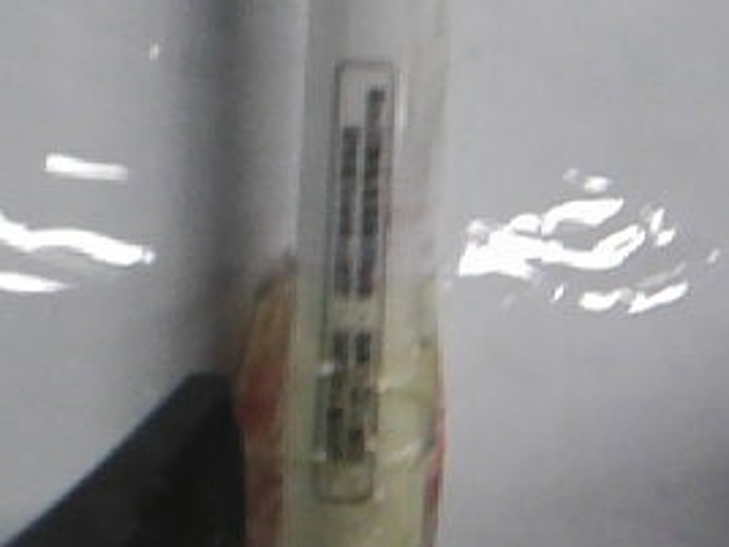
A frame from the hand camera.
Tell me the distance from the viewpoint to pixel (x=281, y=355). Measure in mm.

~151 millimeters

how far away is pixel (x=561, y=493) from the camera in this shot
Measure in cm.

~18.6 centimeters

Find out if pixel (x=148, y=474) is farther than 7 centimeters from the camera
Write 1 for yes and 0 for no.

1

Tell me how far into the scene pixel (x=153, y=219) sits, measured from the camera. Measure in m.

~0.153 meters

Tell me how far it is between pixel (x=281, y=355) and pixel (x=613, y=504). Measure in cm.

~6.3 centimeters

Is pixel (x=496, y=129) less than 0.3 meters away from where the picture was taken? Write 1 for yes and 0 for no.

1

